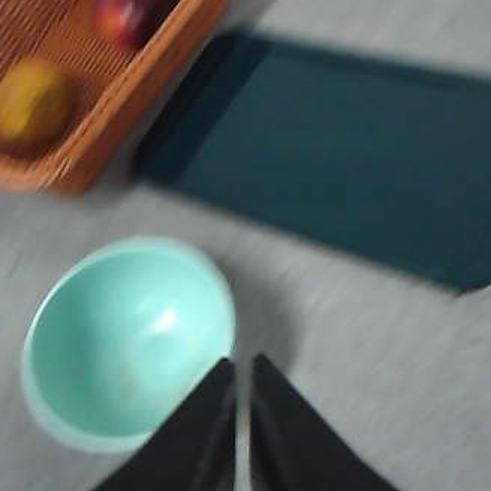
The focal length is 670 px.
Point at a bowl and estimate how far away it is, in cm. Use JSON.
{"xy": [132, 327], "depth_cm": 42.7}
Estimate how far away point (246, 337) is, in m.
0.410
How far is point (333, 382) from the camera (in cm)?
38.2
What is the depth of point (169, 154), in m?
0.498
